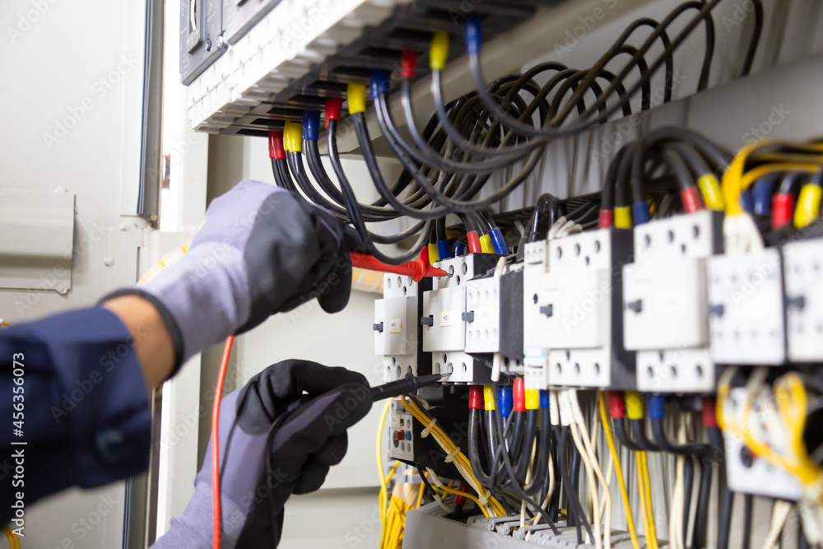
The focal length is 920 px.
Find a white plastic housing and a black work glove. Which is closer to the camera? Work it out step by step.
White plastic housing: pixel (747, 309), depth ~ 56.7 cm
Black work glove: pixel (249, 267), depth ~ 66.5 cm
Depths: 56.7 < 66.5
Closer to the camera: white plastic housing
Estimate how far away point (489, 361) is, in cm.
81.8
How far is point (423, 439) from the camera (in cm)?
93.6
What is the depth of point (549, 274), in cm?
71.3
